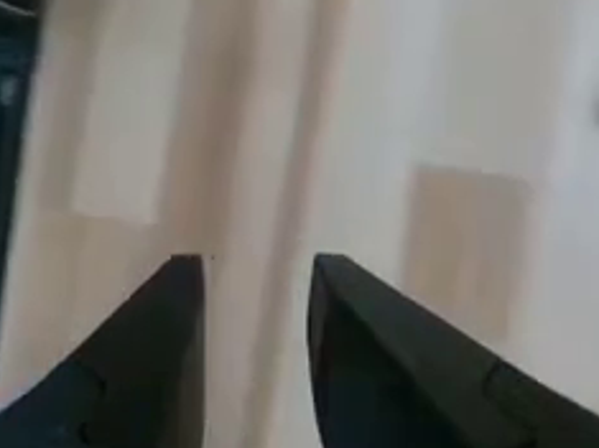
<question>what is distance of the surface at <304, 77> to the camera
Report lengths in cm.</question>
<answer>29.2</answer>
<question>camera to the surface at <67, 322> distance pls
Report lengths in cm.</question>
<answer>30.3</answer>
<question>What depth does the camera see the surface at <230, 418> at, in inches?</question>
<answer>11.8</answer>
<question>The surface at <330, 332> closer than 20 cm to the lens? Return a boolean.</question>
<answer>true</answer>
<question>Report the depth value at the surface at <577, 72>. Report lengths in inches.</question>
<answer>11.2</answer>
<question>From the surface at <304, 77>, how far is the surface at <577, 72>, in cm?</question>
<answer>9.0</answer>
